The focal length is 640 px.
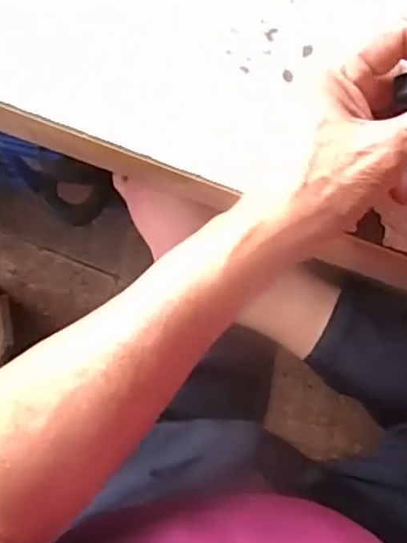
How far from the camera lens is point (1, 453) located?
0.995ft

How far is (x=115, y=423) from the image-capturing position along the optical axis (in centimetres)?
32.0

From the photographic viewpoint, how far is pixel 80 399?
0.31 meters

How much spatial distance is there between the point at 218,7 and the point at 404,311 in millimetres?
336

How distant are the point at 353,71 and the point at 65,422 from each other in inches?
8.52

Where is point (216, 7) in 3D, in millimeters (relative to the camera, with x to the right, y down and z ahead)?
(8, -155, 382)

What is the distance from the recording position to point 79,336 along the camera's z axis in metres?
0.32

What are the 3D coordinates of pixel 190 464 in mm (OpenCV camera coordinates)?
(-9, 141, 463)

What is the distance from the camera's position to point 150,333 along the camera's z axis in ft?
1.01

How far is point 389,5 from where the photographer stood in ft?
1.28

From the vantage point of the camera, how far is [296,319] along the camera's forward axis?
0.56 meters

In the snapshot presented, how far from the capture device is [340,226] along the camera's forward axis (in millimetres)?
298

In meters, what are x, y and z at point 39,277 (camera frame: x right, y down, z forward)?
(-0.277, 0.012, 1.091)

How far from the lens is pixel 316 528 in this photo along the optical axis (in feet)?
1.17
